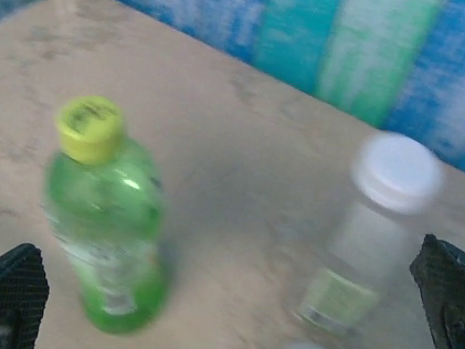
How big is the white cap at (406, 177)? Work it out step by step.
Actual size: about 4.3 cm
Endpoints: (359, 154), (437, 193)
Apparent size = sqrt((437 - 359)^2 + (193 - 154)^2) = 87 px
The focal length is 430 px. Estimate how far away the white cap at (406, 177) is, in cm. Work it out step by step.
Distance = focal length * actual size / apparent size = 430 * 4.3 / 87 = 21.3 cm
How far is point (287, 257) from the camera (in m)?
0.399
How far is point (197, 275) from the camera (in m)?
0.380
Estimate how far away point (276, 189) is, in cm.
45.1
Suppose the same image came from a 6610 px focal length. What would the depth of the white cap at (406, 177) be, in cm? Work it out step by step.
Distance = focal length * actual size / apparent size = 6610 * 4.3 / 87 = 326.7 cm
